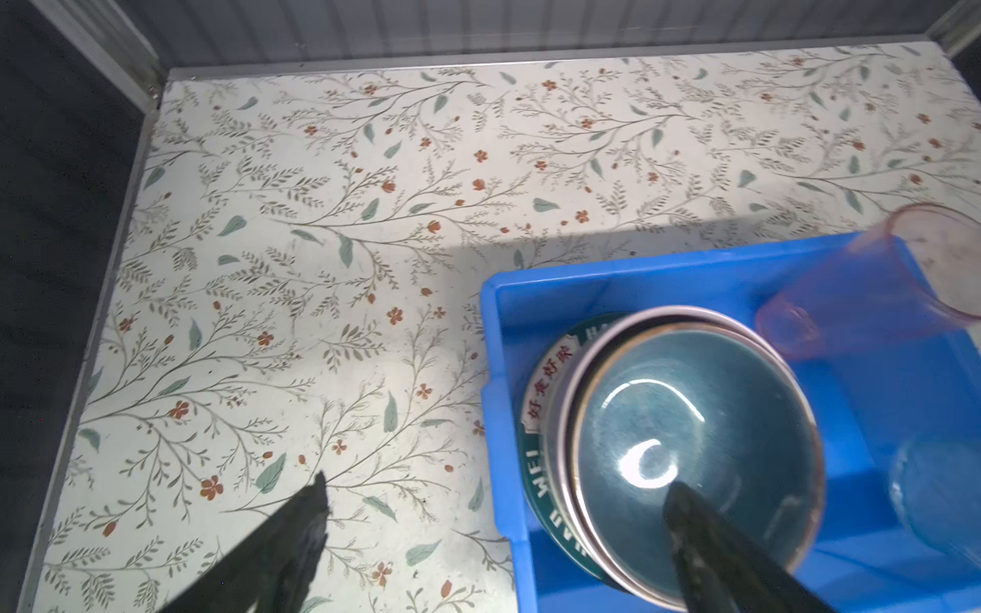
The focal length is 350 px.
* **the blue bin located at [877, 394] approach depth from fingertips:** 7.1 inches
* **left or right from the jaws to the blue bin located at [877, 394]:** Right
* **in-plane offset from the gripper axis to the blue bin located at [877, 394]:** 13.9 inches to the right, 4.7 inches down
